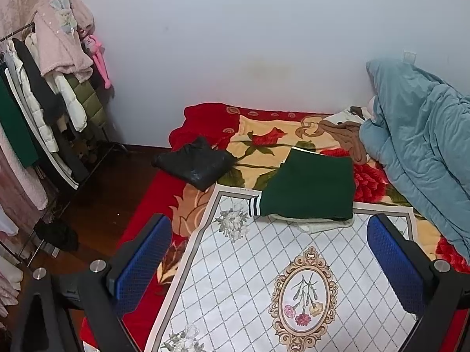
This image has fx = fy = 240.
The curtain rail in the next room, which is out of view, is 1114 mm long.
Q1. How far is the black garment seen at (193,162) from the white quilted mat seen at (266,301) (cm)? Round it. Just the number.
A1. 64

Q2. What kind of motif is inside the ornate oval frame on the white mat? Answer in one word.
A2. Floral

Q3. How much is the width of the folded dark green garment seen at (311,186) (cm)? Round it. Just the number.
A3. 33

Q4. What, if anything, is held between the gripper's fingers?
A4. The gripper isn't holding anything.

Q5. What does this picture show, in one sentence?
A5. A gripper is over a patterned mat and a red floral blanket with folded clothing on them, beside a rack of hanging clothes and a bunched-up light blue cover.

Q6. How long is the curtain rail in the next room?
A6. 1114 mm

